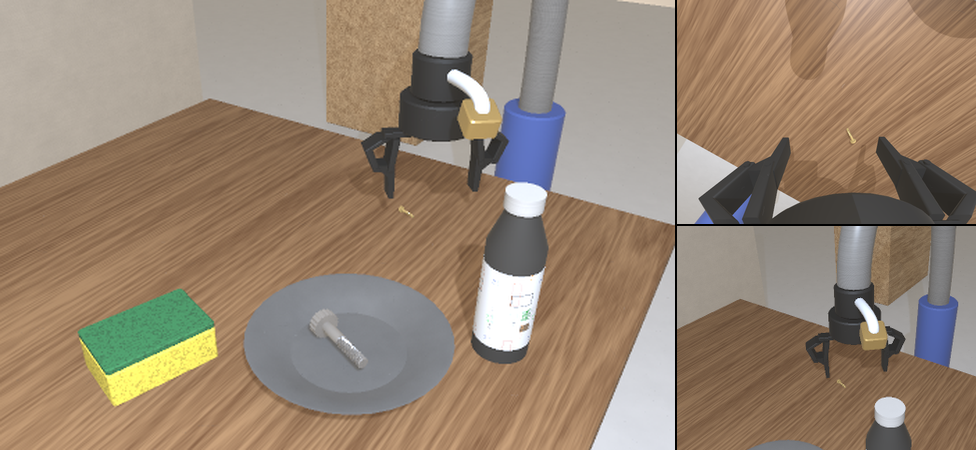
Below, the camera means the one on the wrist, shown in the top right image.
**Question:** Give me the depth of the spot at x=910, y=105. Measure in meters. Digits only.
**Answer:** 0.150

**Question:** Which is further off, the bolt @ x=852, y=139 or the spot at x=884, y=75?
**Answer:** bolt @ x=852, y=139

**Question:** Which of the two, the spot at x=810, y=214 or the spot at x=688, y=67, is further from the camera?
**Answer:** spot at x=688, y=67

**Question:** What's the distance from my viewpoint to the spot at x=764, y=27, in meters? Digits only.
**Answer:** 0.118

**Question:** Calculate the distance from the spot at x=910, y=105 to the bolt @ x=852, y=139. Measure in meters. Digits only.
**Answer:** 0.081

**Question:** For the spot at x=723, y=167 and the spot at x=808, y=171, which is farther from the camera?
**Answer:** spot at x=723, y=167

